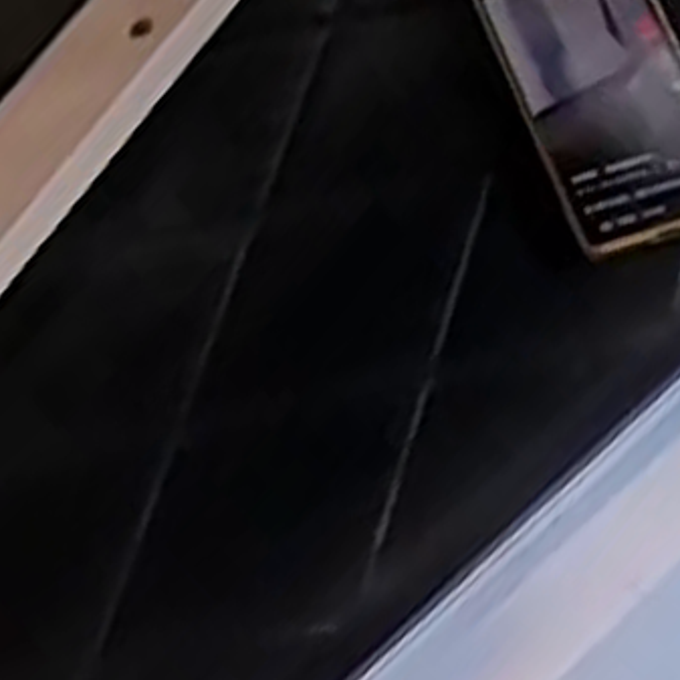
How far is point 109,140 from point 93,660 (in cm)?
20.7

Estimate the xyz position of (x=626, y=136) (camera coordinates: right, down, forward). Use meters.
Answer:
(0.122, -0.087, 0.638)

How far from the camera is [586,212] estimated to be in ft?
2.041

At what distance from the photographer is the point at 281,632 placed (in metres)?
0.563

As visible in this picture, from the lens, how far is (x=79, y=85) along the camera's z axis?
0.634m

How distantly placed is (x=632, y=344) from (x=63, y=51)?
10.65 inches

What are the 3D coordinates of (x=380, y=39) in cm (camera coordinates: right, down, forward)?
(1.9, -13.2, 67.4)

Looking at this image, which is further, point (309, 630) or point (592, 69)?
point (592, 69)

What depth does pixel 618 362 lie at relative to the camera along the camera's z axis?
61.5 cm

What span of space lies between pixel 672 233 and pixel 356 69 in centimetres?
15.9

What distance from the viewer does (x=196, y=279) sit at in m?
0.625

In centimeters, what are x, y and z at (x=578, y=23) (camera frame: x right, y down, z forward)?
(10.4, -13.8, 66.1)

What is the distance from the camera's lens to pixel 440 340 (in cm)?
61.3

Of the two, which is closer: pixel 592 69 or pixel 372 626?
pixel 372 626

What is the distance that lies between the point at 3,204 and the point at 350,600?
206mm

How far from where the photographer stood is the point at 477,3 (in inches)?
26.51

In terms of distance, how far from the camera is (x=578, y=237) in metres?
0.616

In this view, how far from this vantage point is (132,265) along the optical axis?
619 mm

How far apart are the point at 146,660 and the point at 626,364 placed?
0.750ft
